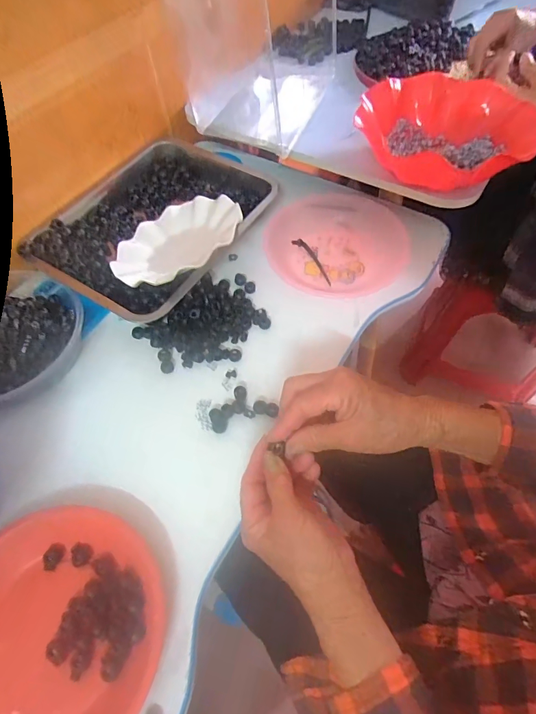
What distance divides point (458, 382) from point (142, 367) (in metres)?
0.873

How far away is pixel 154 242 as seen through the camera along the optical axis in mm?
566

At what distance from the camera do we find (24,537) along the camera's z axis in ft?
1.225

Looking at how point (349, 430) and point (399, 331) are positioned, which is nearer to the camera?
point (349, 430)

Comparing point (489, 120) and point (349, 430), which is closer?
point (349, 430)

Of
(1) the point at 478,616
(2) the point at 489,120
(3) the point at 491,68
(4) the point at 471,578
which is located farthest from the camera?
(3) the point at 491,68

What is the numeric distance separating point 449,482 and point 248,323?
0.302 meters

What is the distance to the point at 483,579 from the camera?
0.342 meters

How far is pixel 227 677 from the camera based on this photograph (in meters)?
0.790

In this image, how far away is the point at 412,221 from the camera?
1.914ft

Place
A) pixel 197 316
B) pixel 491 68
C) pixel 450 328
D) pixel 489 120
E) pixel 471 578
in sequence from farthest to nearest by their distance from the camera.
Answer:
pixel 450 328, pixel 491 68, pixel 489 120, pixel 197 316, pixel 471 578

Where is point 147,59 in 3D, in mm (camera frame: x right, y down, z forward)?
(-172, -426, 559)

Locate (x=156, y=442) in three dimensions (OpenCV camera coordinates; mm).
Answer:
(-122, 94, 429)

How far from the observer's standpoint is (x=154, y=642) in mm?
324

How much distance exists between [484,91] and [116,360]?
614 mm

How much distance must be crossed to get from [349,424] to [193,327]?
24.7cm

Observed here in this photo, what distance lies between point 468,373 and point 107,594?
3.170 ft

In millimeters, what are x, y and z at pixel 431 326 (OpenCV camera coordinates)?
(414, -77, 988)

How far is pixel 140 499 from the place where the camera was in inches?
15.74

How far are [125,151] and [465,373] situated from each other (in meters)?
0.923

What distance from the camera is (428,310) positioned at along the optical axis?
0.960 m

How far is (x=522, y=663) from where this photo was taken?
0.277m
